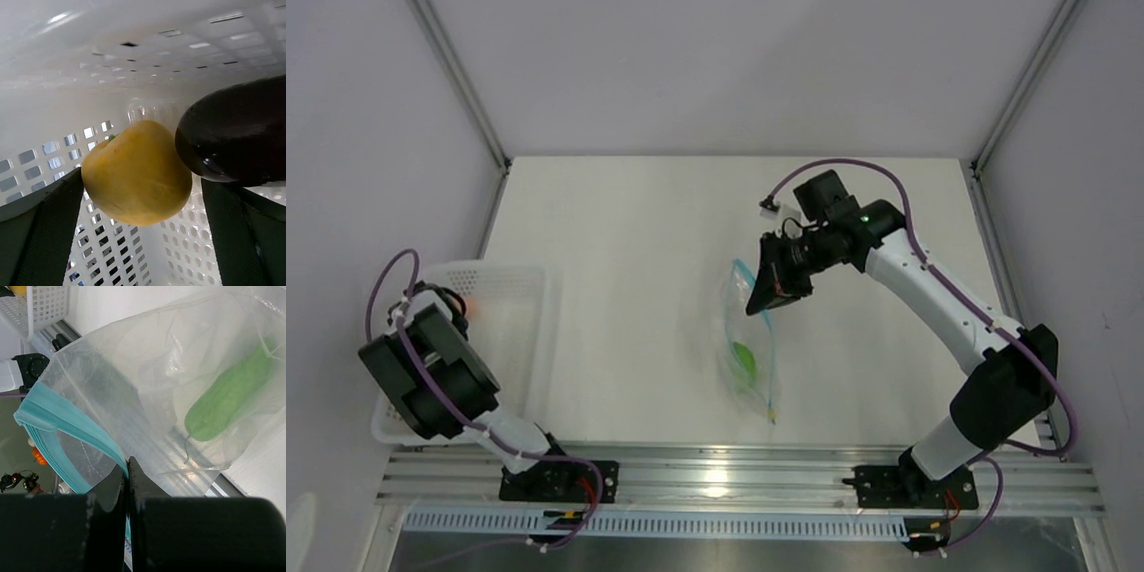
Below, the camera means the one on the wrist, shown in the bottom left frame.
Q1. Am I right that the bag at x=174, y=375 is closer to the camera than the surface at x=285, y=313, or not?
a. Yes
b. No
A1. b. No

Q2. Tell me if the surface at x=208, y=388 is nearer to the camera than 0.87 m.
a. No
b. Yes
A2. b. Yes

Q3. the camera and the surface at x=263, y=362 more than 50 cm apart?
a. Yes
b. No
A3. b. No

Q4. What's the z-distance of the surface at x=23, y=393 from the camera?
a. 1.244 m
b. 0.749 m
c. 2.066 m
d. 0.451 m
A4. d. 0.451 m

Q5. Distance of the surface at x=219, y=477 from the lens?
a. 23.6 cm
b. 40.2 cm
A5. b. 40.2 cm

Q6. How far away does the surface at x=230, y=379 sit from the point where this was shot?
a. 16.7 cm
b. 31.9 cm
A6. b. 31.9 cm

